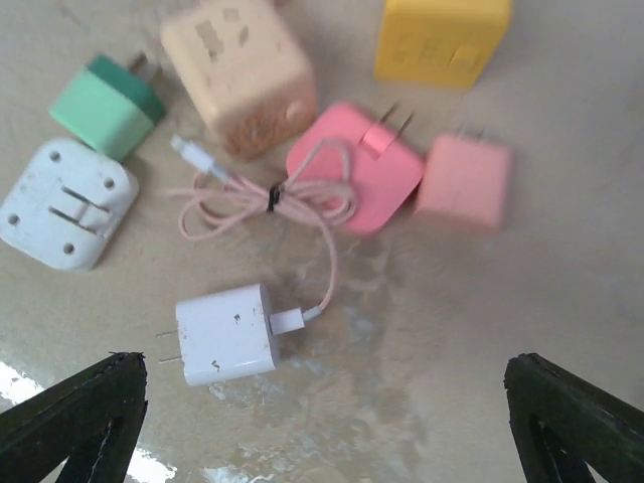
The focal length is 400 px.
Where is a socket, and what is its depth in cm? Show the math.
Position in the image: (240, 72)
Edge pixels: (190, 99), (297, 42)
Span in the image = √((297 − 190)² + (99 − 42)²) = 121 px
True span ≈ 5.6 cm
Distance = focal length × true span ÷ span in the image = 400 × 5.6 ÷ 121 = 18.5 cm
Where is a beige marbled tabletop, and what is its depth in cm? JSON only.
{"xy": [564, 253], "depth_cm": 21.9}
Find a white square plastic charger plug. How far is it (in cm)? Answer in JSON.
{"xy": [223, 334], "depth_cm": 18.5}
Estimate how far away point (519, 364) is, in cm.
8.8
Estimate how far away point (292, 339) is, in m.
0.211
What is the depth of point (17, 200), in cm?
21.0
